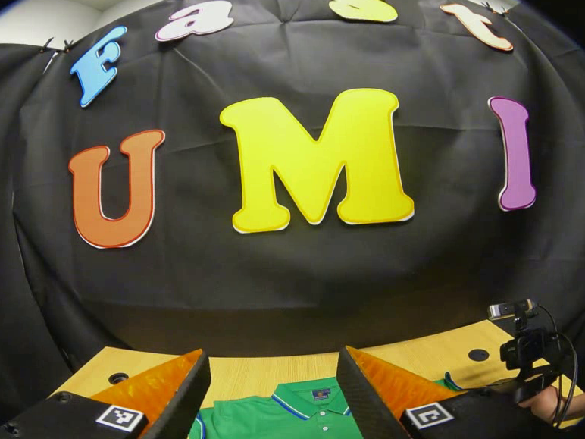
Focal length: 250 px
<question>Between point (243, 195) and point (325, 141), what's the distance (cm)?</question>
<answer>18.3 centimeters</answer>
<question>Estimate depth: point (381, 205). Answer in cm.</question>
<answer>41.4 centimeters</answer>
<question>Work out how far point (320, 406) is from the camera's viewpoint. Answer in cm.</question>
<answer>27.7 centimeters</answer>
<question>What's the as-the-crow-flies distance from point (320, 406) to point (223, 97) (cm)?</question>
<answer>65.6 centimeters</answer>
<question>Where along the depth axis is point (223, 97), counting from the camera (cm)?</question>
<answer>41.0 centimeters</answer>
<question>camera to point (325, 141) distance pls
Answer in cm.</question>
<answer>41.2 centimeters</answer>
<question>Could you work out the distance between point (200, 64) and point (224, 246) (cm)?</question>
<answer>45.2 centimeters</answer>
